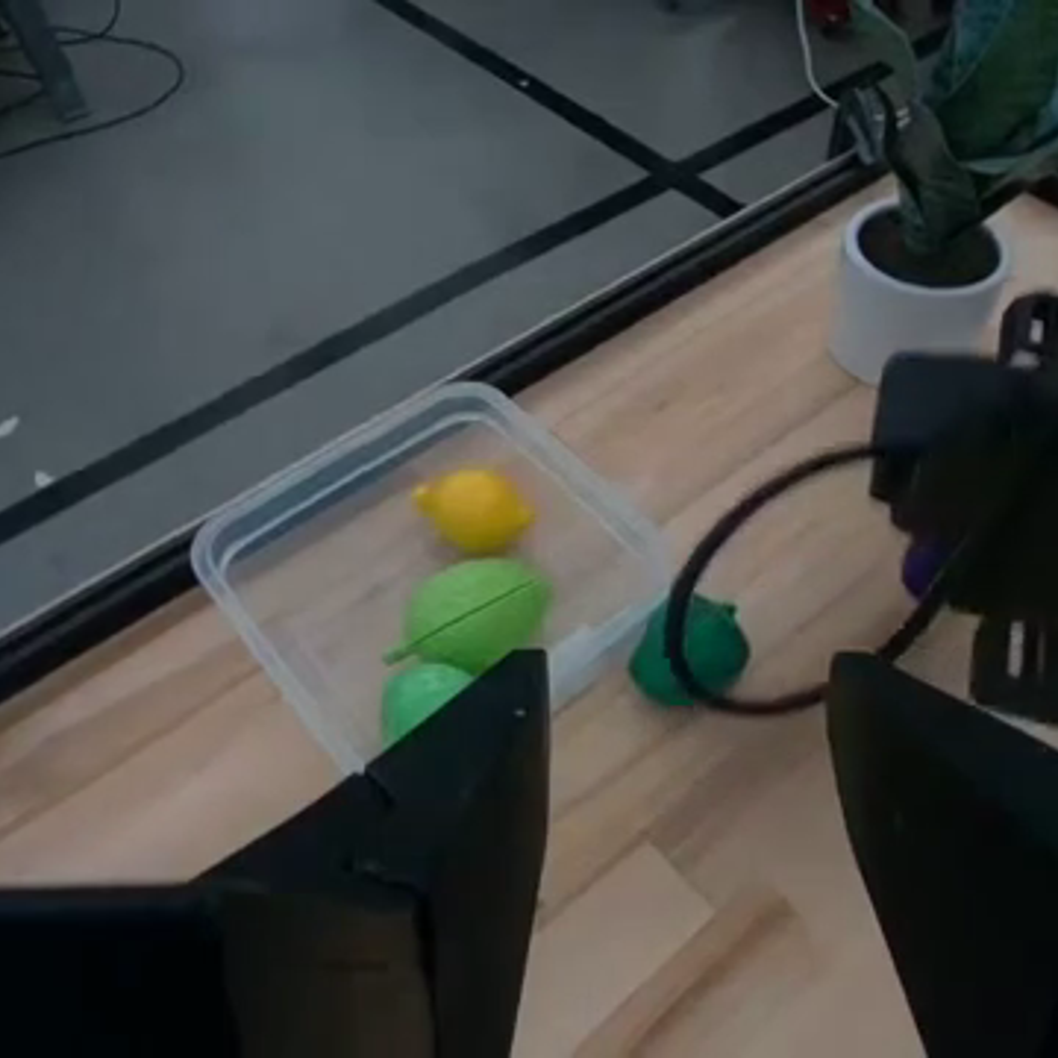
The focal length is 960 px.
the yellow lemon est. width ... 0.048 meters.
